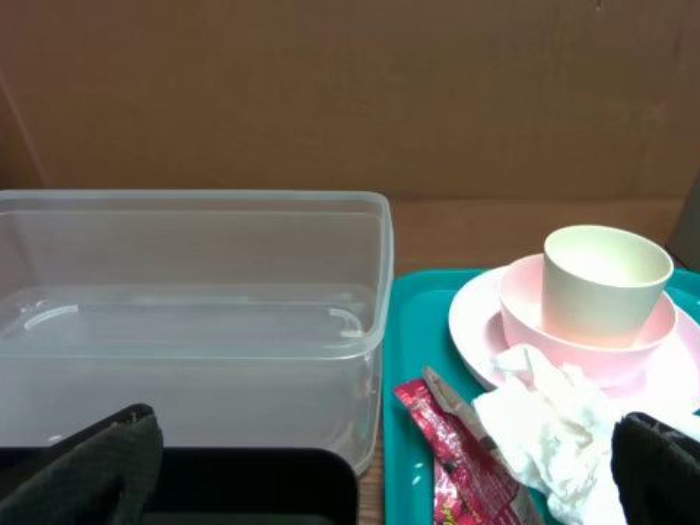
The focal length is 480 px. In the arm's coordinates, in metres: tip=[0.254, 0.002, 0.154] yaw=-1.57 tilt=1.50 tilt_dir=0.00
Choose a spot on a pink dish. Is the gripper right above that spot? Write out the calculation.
Pink dish: pixel (610, 365)
Spot straight below the gripper: below the picture
Gap right in the picture: about 0.138 m
Gap up in the picture: about 0.152 m
Picture right, in the arm's axes = (cos(yaw), sin(yaw)) = (cos(-1.57), sin(-1.57)) = (0.001, -1.000)
Picture up, in the arm's axes = (-sin(yaw), cos(yaw)) = (1.000, 0.001)
Move = gap right * picture right + gap up * picture up = 0.138 * (0.001, -1.000) + 0.152 * (1.000, 0.001) = (0.152, -0.138) m
Goal = tip + move = (0.254, 0.002) + (0.152, -0.138) = (0.406, -0.136) m
Length of the move = sqrt(0.152^2 + (-0.138)^2) = 0.205 m
Lined up (within 0.02 m)? 0.205 >= 0.02, so no
